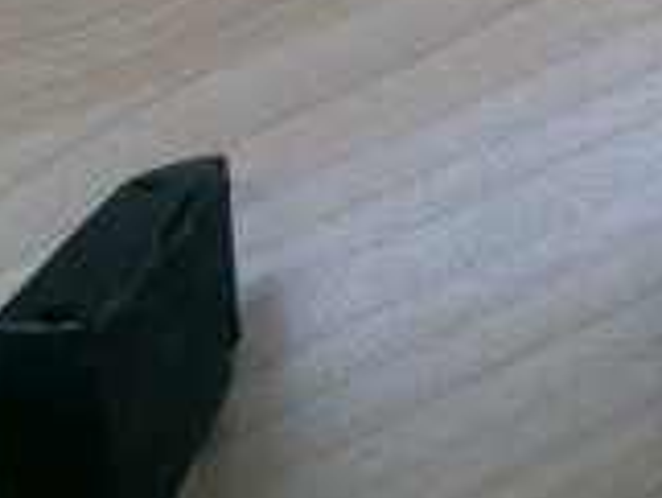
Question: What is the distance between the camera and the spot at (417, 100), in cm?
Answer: around 12.1 cm

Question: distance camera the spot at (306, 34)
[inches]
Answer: around 5.0 in

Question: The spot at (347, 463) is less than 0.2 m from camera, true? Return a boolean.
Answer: true

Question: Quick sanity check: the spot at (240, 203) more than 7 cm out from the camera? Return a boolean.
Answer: true

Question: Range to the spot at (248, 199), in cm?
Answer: around 11.7 cm

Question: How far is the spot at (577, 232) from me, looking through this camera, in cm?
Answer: around 11.0 cm

